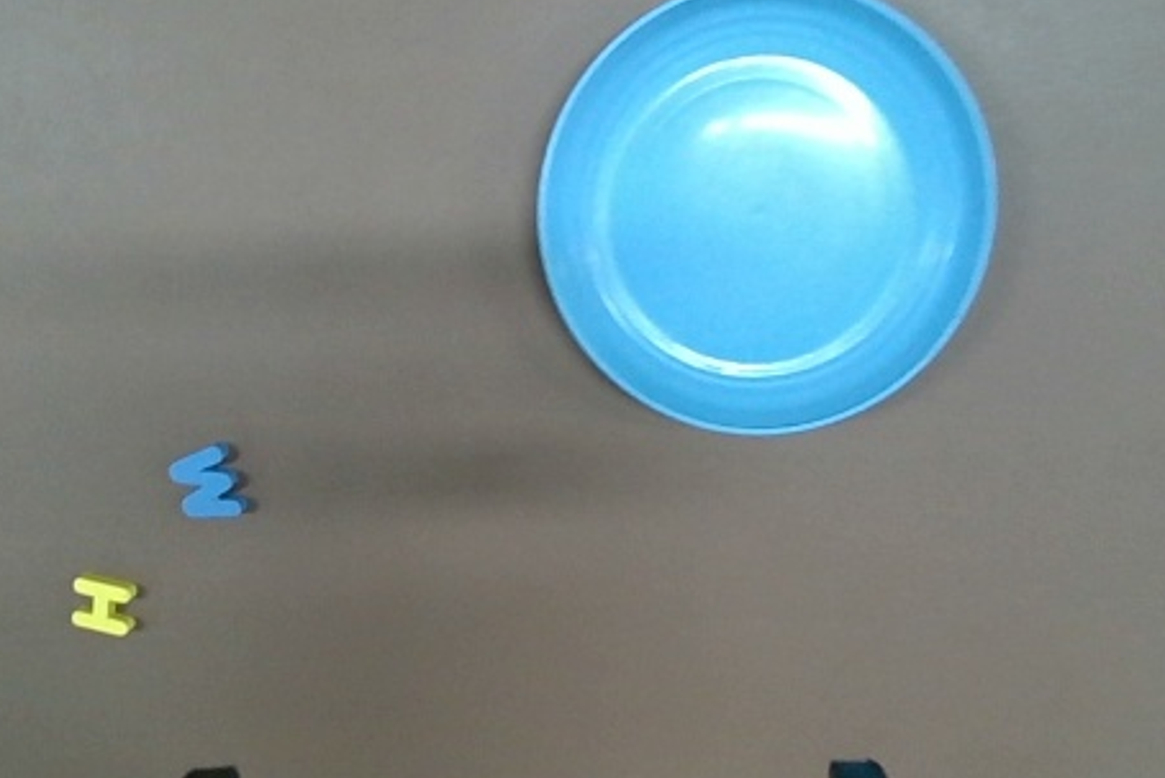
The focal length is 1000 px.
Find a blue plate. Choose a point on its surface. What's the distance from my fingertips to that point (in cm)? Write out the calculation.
Where the fingertips would meet: at (537, 776), depth ≈ 16.4 cm
Blue plate: at (768, 206), depth ≈ 45.0 cm
Ahead = object depth - fingertip depth = 45.0 - 16.4 = 28.6 cm
Right of the fingertips ≈ 8.6 cm
Down from the fingertips ≈ -15.4 cm
Total distance = sqrt(ahead^2 + right^2 + down^2) = sqrt(28.6^2 + 8.6^2 + (-15.4)^2) = 33.6 cm
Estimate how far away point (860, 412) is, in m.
0.477
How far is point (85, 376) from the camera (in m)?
0.507
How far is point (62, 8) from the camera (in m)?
0.459
